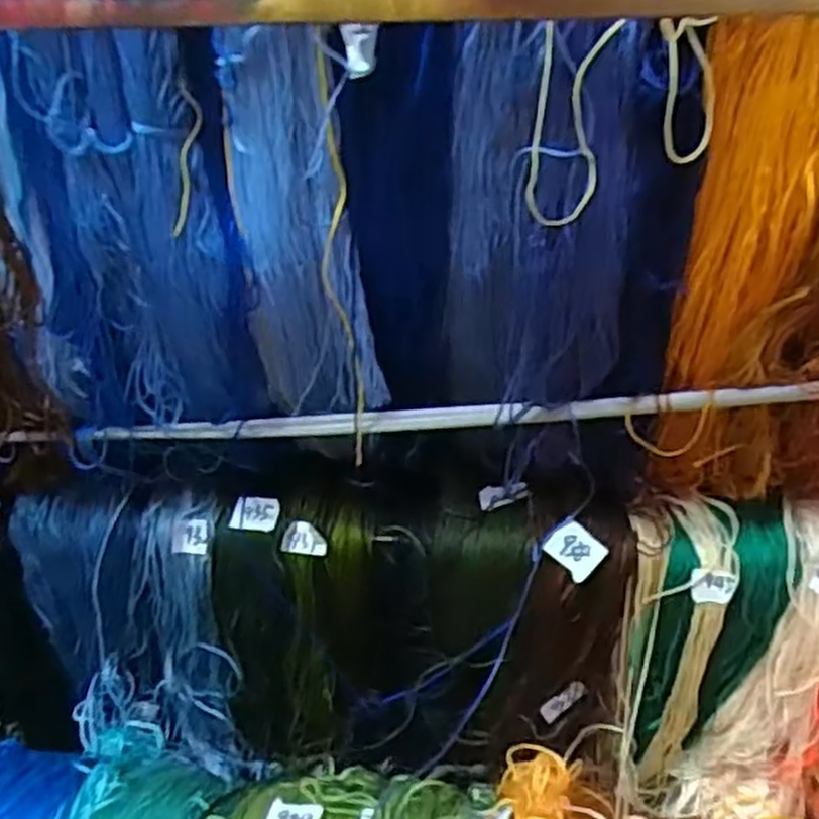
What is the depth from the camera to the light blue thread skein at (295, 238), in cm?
32.0
